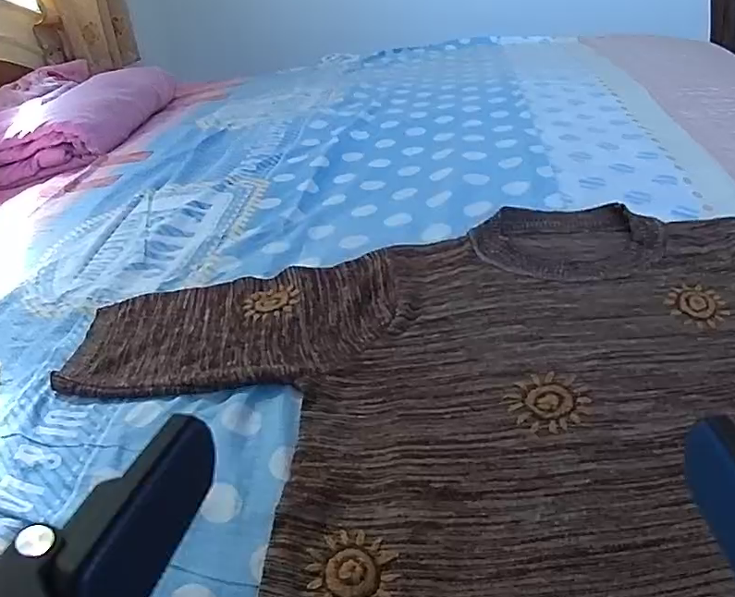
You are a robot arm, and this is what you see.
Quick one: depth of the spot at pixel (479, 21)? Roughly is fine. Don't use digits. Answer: two thousand one hundred forty-three millimetres
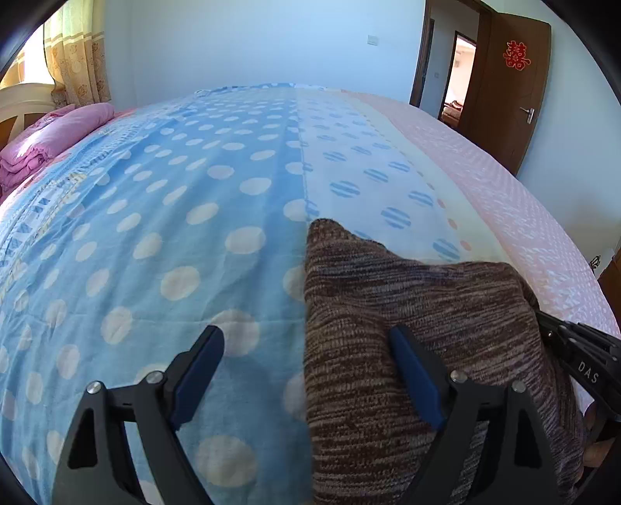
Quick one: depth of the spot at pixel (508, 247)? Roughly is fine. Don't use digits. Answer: one hundred ninety-three millimetres
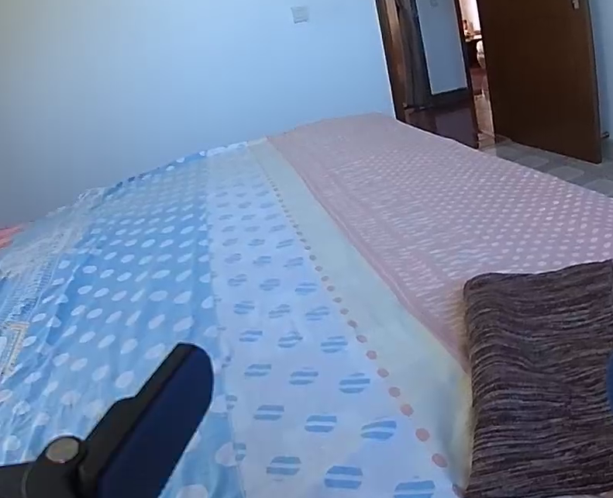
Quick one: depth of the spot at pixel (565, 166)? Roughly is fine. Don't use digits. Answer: two thousand two hundred forty-one millimetres
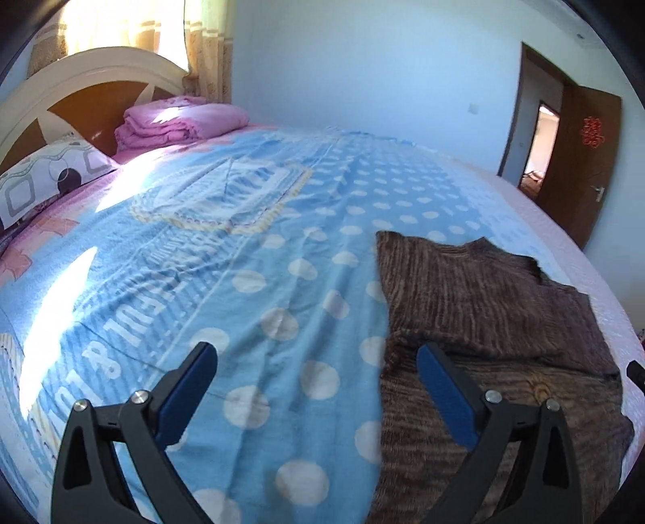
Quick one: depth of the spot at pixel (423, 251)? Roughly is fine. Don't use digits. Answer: two hundred eighty millimetres
